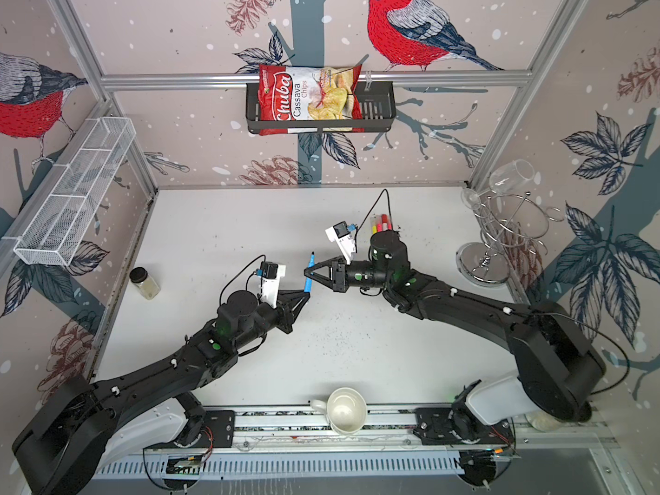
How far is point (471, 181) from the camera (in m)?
1.25
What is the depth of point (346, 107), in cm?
89.6
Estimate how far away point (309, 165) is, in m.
1.22
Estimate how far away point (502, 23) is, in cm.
85.6
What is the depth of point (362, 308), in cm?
93.5
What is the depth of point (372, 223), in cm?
112.2
